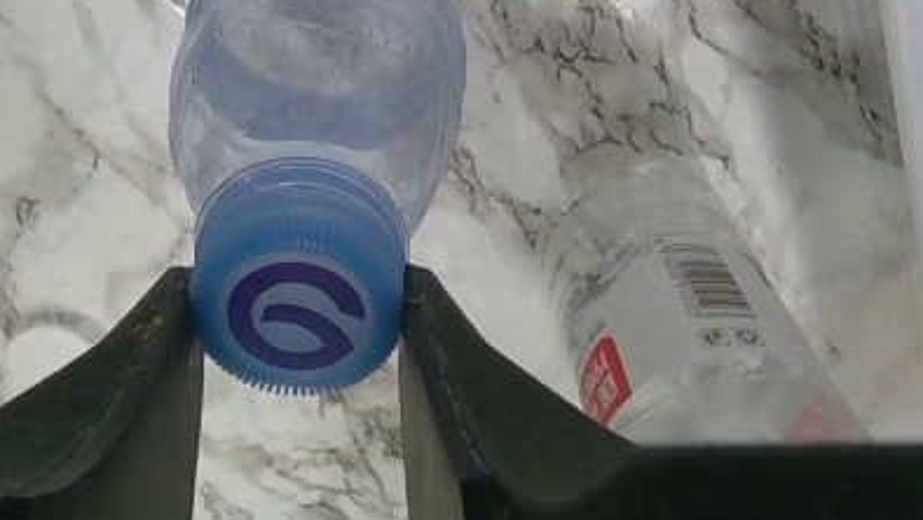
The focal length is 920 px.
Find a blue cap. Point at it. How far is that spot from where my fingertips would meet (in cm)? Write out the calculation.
Where the fingertips would meet: pixel (303, 286), depth ≈ 14.9 cm
Blue cap: pixel (301, 242), depth ≈ 12.5 cm
Forward = object depth − fingertip depth = 12.5 − 14.9 = -2.4 cm
Right of the fingertips ≈ 0.1 cm
Down from the fingertips ≈ -0.9 cm
Straight-line distance = √(forward² + right² + down²) = √((-2.4)² + 0.1² + (-0.9)²) = 2.6 cm
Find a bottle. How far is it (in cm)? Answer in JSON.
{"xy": [687, 347], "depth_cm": 21.8}
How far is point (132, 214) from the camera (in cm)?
32.9
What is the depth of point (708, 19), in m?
0.281
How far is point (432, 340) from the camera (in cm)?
10.7
